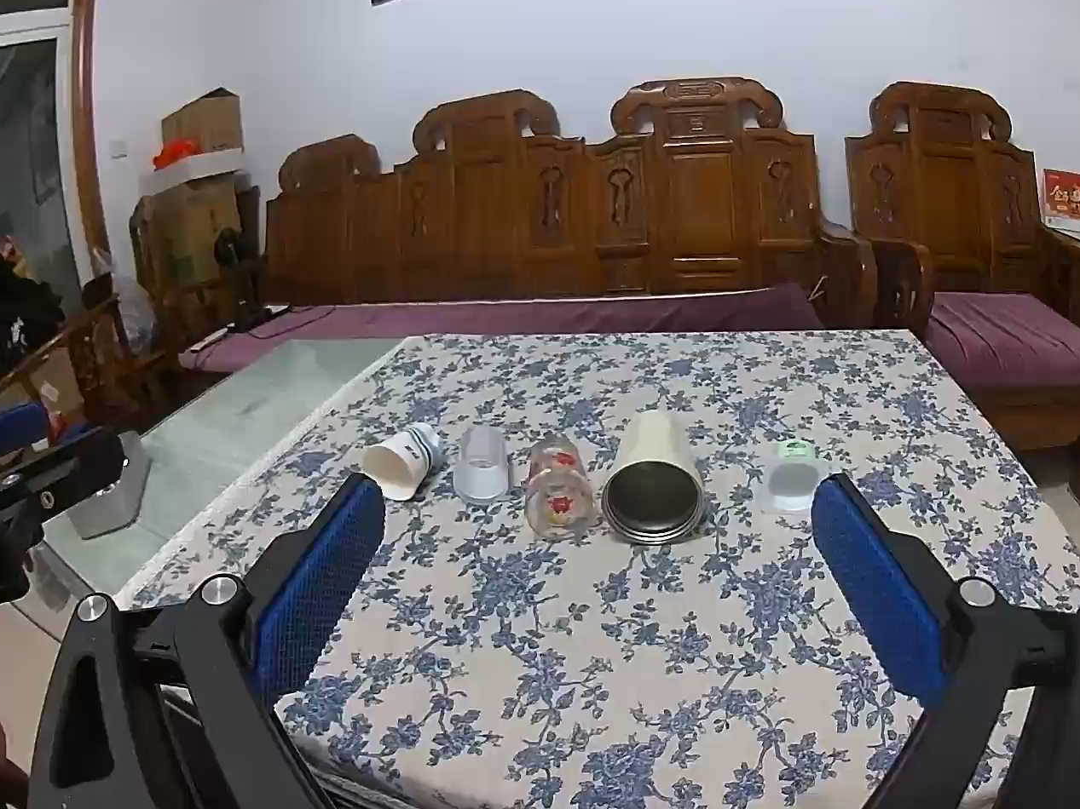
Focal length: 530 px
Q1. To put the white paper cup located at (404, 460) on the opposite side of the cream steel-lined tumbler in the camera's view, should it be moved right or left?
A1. right

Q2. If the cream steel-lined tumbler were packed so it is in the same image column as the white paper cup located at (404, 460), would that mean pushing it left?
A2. yes

